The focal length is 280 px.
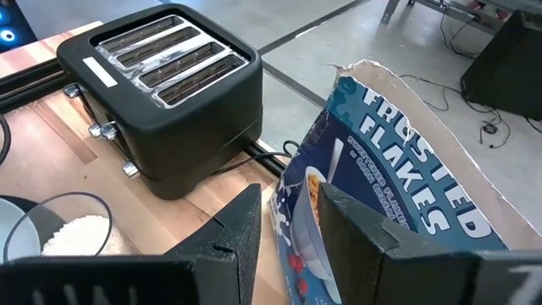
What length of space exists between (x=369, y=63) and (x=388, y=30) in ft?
9.133

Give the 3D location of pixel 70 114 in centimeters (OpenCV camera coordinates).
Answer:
(-37.6, -7.0, 51.8)

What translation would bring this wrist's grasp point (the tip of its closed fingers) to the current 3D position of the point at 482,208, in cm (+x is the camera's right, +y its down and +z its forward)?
(13.2, 2.0, 7.6)

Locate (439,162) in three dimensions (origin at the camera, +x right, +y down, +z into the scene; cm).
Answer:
(11.9, 0.7, 19.5)

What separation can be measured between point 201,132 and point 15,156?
342 millimetres

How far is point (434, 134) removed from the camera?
205 millimetres

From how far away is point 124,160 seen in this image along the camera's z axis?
0.468 metres

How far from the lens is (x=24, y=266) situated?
35mm

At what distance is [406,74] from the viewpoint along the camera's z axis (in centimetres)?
221.2

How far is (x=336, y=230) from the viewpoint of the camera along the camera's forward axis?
3.39 inches

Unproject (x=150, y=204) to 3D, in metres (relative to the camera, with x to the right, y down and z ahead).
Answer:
(-0.186, 0.081, 0.428)

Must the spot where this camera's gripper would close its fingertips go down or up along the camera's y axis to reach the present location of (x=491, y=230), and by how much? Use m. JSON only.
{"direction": "down", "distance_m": 0.029}

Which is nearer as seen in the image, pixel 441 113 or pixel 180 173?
pixel 180 173

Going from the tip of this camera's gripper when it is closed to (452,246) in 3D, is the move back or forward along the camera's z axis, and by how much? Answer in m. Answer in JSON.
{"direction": "forward", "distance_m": 0.080}

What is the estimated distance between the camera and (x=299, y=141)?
1686mm

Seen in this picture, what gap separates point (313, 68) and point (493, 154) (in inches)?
52.76

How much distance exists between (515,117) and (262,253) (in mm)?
2440

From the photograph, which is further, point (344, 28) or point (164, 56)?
point (344, 28)

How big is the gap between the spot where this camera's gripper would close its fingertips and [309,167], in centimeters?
22.4

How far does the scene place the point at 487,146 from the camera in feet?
5.920

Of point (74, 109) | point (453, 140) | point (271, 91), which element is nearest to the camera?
point (453, 140)

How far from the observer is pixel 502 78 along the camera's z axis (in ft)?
6.138

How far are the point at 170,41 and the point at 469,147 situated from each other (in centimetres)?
198.4

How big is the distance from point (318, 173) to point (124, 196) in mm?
307

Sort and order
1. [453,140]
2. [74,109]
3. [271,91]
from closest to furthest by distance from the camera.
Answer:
1. [453,140]
2. [74,109]
3. [271,91]

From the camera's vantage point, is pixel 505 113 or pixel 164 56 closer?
pixel 164 56

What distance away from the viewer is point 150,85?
367 millimetres
